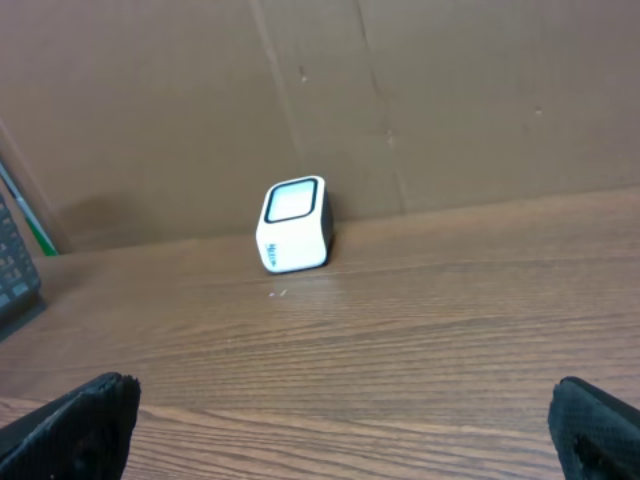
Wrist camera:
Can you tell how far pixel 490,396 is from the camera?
The depth is 12.1 inches.
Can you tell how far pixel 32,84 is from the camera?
The depth is 30.9 inches.
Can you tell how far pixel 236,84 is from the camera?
The depth is 25.3 inches.
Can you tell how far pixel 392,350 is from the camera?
The depth is 15.1 inches.
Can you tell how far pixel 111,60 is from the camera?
The depth is 27.7 inches.
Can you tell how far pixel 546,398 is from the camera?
The depth is 11.5 inches.
